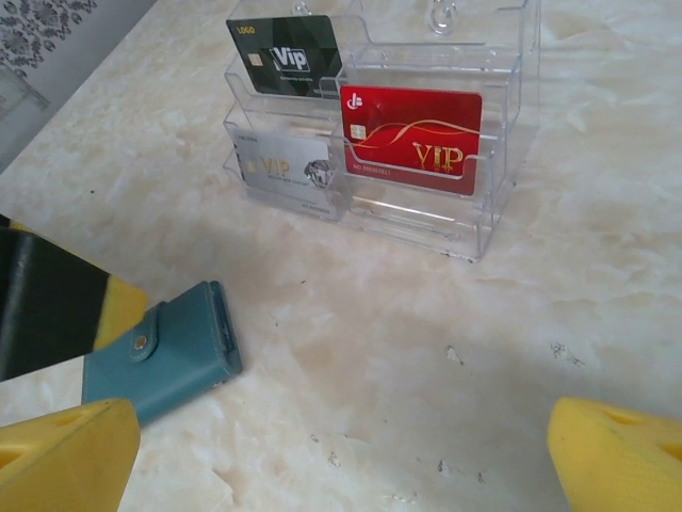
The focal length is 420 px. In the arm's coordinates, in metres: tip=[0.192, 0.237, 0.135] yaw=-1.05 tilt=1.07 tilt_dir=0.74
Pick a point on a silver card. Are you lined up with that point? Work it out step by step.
Silver card: pixel (282, 171)
Spot straight below the gripper: (445, 474)
Offset right in the picture ≈ -0.080 m
Offset up in the picture ≈ 0.191 m
Picture right, in the arm's axes = (cos(yaw), sin(yaw)) = (cos(-1.05), sin(-1.05)) = (0.498, -0.867)
Picture up, in the arm's axes = (-sin(yaw), cos(yaw)) = (0.867, 0.498)
Move = offset right × picture right + offset up × picture up = -0.080 × (0.498, -0.867) + 0.191 × (0.867, 0.498) = (0.126, 0.164) m
Goal = tip + move = (0.192, 0.237) + (0.126, 0.164) = (0.318, 0.401) m
Distance to move = √(0.126² + 0.164²) = 0.207 m
Lined up (within 0.02 m)? 0.207 ≥ 0.02, so no
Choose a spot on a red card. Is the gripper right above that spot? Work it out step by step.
Red card: pixel (410, 139)
Spot straight below the gripper: (445, 474)
Offset right in the picture ≈ 0.014 m, after correcting for the viewing angle (in raw pixels, the point is left of the landing spot)
Offset up in the picture ≈ 0.163 m
Picture right, in the arm's axes = (cos(yaw), sin(yaw)) = (cos(-1.05), sin(-1.05)) = (0.498, -0.867)
Picture up, in the arm's axes = (-sin(yaw), cos(yaw)) = (0.867, 0.498)
Move = offset right × picture right + offset up × picture up = 0.014 × (0.498, -0.867) + 0.163 × (0.867, 0.498) = (0.148, 0.069) m
Goal = tip + move = (0.192, 0.237) + (0.148, 0.069) = (0.340, 0.306) m
Distance to move = √(0.148² + 0.069²) = 0.163 m
Lined up (within 0.02 m)? 0.163 ≥ 0.02, so no
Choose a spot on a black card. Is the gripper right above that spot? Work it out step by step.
Black card: pixel (282, 53)
Spot straight below the gripper: (445, 474)
Offset right in the picture ≈ -0.057 m
Offset up in the picture ≈ 0.244 m
Picture right, in the arm's axes = (cos(yaw), sin(yaw)) = (cos(-1.05), sin(-1.05)) = (0.498, -0.867)
Picture up, in the arm's axes = (-sin(yaw), cos(yaw)) = (0.867, 0.498)
Move = offset right × picture right + offset up × picture up = -0.057 × (0.498, -0.867) + 0.244 × (0.867, 0.498) = (0.183, 0.171) m
Goal = tip + move = (0.192, 0.237) + (0.183, 0.171) = (0.375, 0.408) m
Distance to move = √(0.183² + 0.171²) = 0.250 m
Lined up (within 0.02 m)? 0.250 ≥ 0.02, so no
